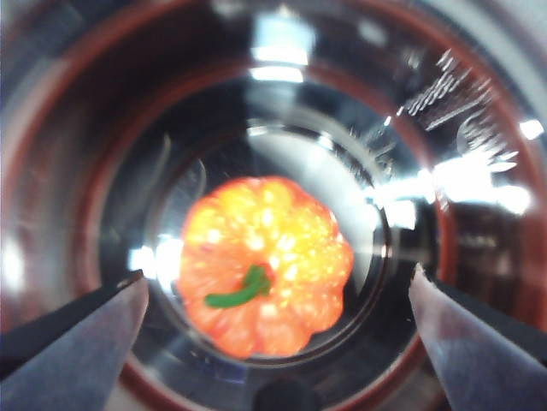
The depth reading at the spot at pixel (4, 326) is 129mm.
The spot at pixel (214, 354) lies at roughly 191mm from the camera.
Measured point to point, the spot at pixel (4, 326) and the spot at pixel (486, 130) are 191mm apart.
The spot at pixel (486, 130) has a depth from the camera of 156mm.
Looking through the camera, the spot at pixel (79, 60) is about 136mm away.
